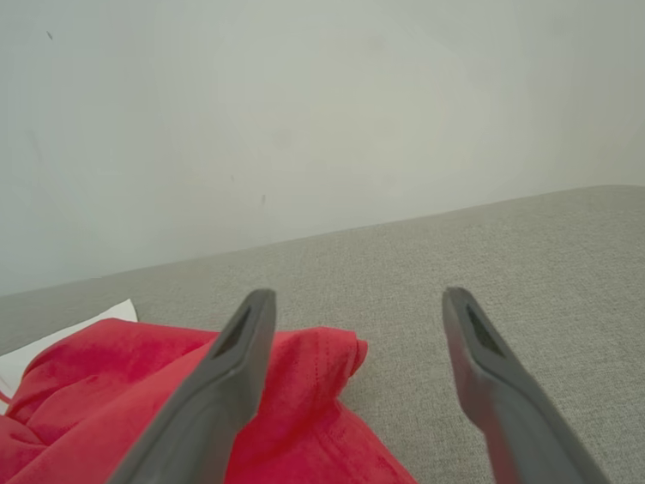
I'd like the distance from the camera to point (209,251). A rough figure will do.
24 in.
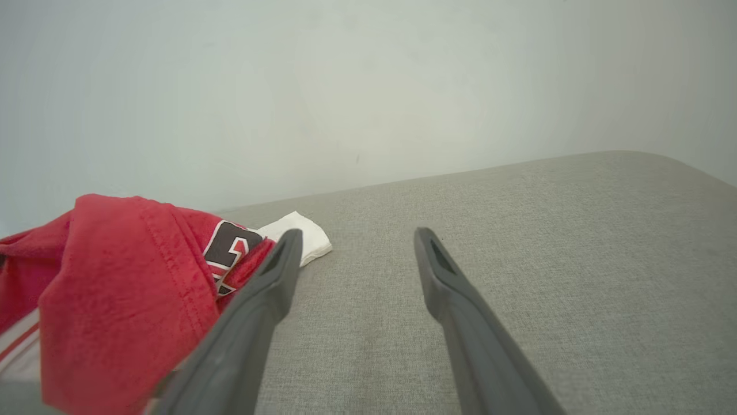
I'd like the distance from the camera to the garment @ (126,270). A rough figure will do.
7 in.
